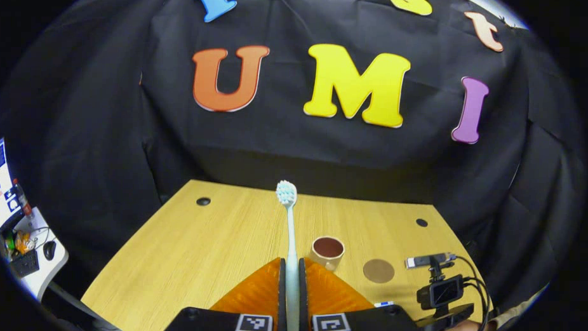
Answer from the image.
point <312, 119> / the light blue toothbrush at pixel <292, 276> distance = 61.3 cm
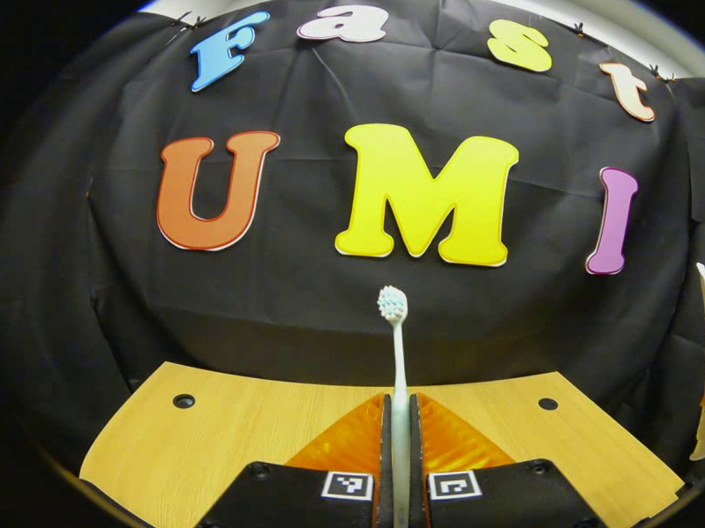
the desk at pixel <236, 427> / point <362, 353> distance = 31.8 cm
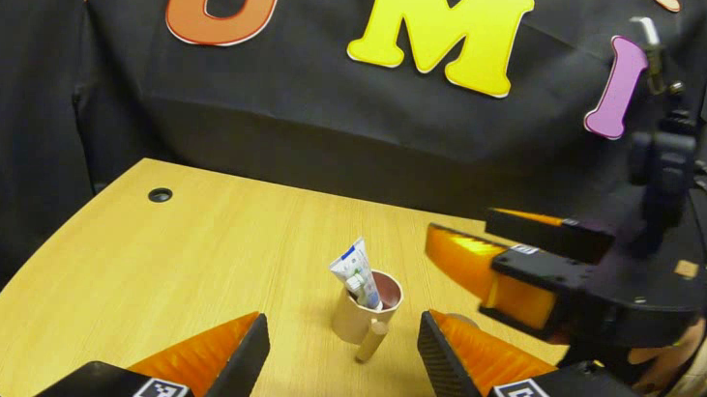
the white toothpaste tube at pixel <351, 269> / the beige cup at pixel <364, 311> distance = 7.4 cm
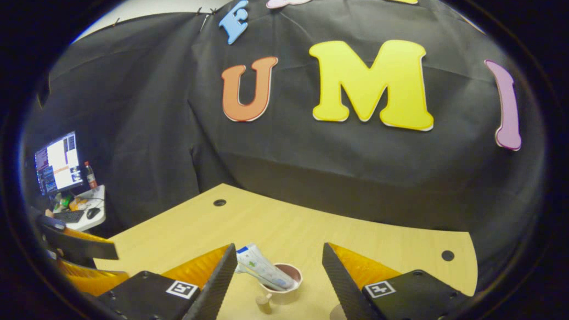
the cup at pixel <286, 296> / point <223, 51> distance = 113.3 cm
